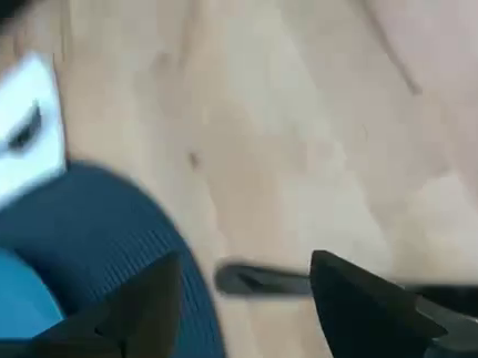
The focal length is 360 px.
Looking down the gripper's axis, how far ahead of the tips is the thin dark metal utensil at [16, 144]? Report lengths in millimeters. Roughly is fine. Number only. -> 262
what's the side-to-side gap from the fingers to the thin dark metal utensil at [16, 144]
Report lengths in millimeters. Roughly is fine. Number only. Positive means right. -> -208
